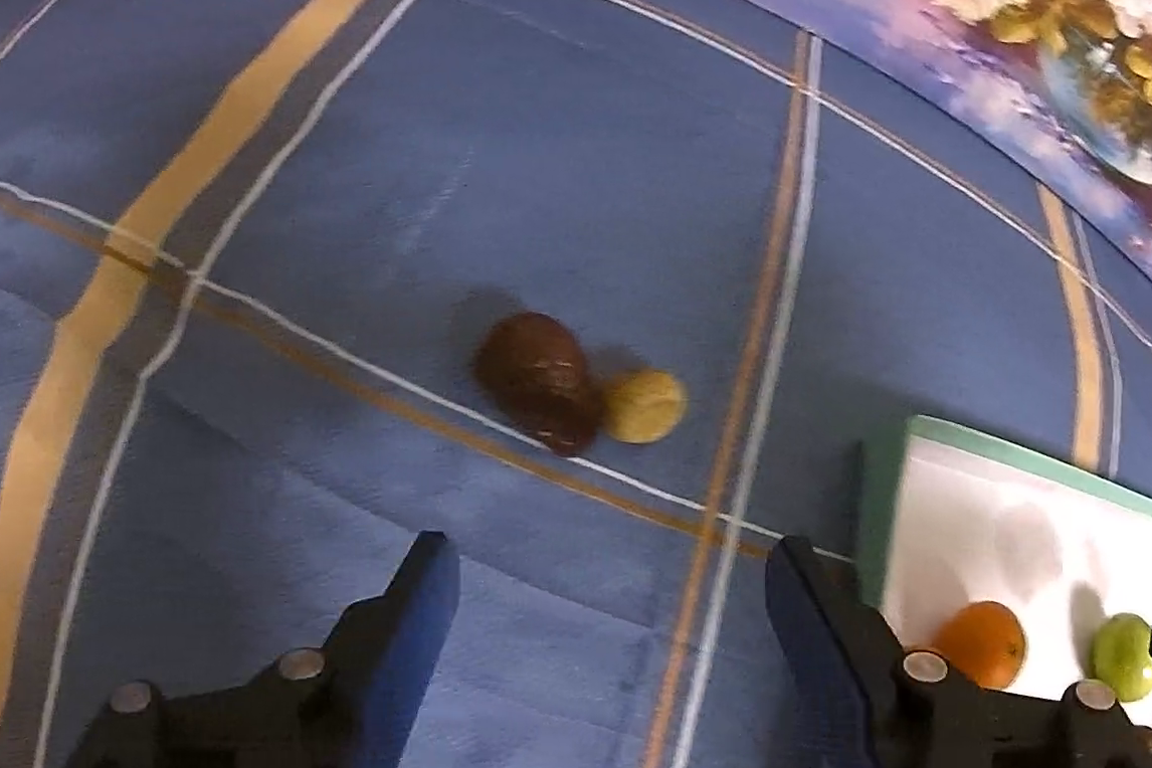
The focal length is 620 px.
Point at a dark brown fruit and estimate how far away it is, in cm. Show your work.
Position in the image: (532, 364)
Edge pixels: (497, 323), (593, 438)
Size in the image = sqrt((593 - 497)^2 + (438 - 323)^2) = 150 px
Real size ≈ 4.3 cm
Depth = focal length * real size / size in the image = 620 * 4.3 / 150 = 17.8 cm
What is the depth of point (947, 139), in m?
0.32
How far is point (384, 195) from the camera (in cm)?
20.3
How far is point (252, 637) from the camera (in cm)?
14.6
